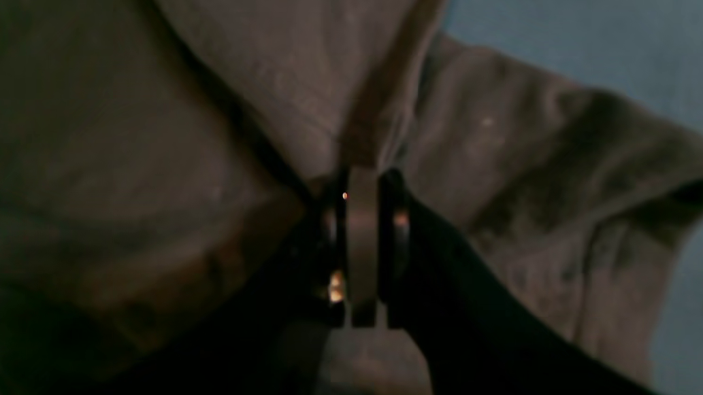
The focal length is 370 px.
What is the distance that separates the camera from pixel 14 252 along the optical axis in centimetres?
15.9

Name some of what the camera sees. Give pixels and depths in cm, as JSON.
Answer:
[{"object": "blue cloth", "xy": [620, 30], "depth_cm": 13.0}, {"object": "T-shirt", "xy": [144, 105], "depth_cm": 15.4}]

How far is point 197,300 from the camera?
0.502 feet

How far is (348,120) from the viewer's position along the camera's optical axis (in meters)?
0.13

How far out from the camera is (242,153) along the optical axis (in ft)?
0.49

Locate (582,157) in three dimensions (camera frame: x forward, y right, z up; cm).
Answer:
(11.6, 7.4, 1.3)

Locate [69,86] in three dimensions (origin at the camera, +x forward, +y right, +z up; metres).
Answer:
(0.157, -0.112, 0.044)

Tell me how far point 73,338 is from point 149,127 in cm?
9.2

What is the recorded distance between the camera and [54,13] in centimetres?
15.5

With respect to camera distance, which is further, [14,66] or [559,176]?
[14,66]

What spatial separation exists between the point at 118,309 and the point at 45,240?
1.62 inches

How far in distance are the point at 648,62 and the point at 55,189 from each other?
0.23 m

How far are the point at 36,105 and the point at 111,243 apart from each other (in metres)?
0.06

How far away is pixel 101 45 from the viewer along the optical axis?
154 millimetres

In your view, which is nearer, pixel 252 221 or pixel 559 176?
pixel 559 176

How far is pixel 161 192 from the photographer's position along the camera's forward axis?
151 mm

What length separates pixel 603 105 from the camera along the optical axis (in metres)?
0.12

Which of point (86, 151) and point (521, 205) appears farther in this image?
point (86, 151)
